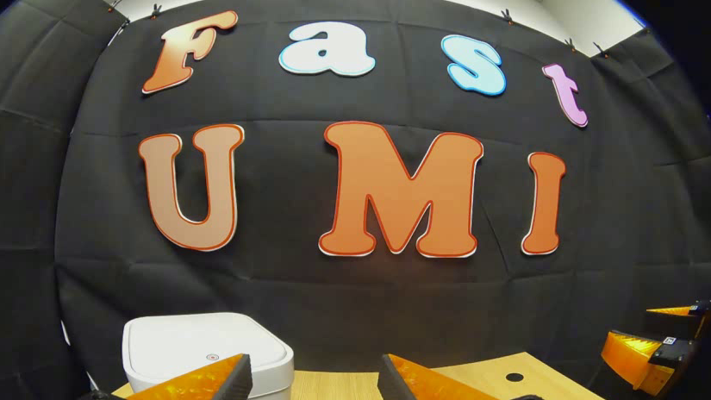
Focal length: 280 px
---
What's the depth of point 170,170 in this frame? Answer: 21.5 inches.
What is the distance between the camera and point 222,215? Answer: 21.3 inches.
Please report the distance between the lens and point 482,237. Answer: 24.0 inches.
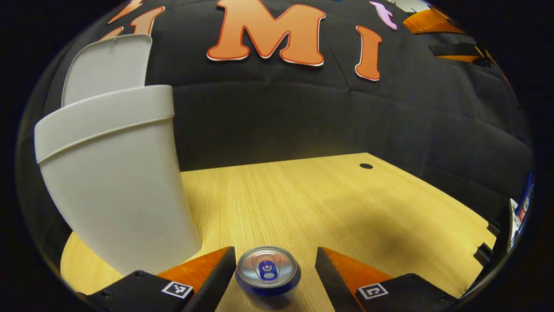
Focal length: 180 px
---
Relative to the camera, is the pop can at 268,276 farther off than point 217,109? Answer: No.
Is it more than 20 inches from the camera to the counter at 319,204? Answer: No.
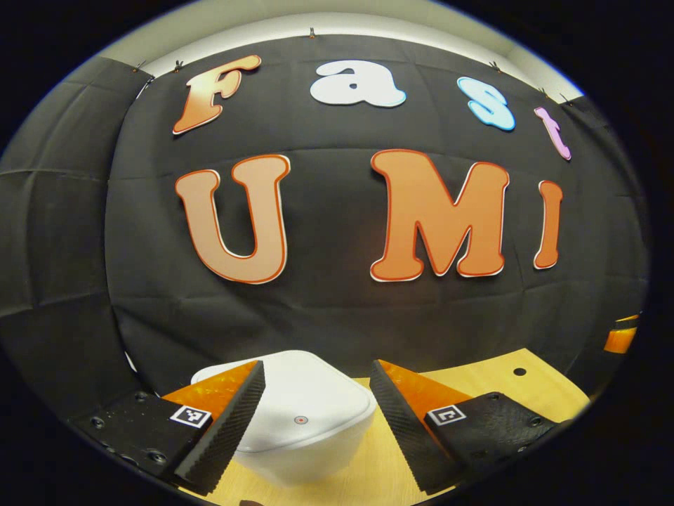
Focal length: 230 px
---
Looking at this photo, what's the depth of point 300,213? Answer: 18.0 inches.
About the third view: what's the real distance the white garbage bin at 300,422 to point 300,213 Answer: 16.3 inches.
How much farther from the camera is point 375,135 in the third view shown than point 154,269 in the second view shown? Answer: 9.8 inches.
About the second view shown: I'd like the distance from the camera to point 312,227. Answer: 12.6 inches.
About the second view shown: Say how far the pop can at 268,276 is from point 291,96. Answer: 21.2 inches.
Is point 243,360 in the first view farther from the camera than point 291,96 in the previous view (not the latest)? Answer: No.
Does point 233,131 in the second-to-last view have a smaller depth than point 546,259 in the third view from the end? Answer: Yes.
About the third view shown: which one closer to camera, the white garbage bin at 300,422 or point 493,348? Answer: The white garbage bin at 300,422.
